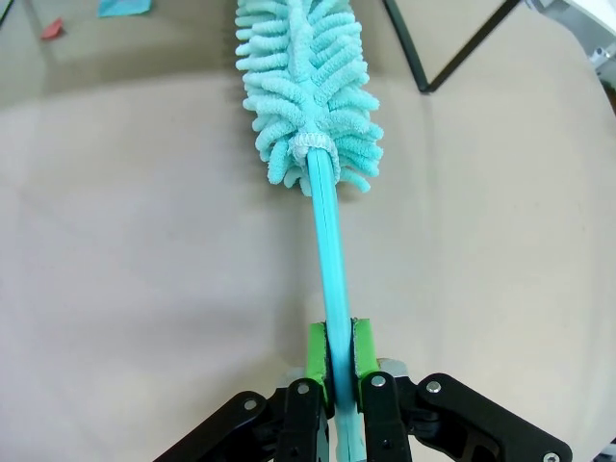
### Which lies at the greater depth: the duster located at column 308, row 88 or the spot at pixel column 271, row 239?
The spot at pixel column 271, row 239

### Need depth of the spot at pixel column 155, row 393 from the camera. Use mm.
173 millimeters

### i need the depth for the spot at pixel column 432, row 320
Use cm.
22.4 centimeters

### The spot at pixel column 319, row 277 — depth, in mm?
210 millimeters

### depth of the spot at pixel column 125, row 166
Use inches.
7.6 inches

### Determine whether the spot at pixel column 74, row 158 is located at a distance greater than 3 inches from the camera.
Yep

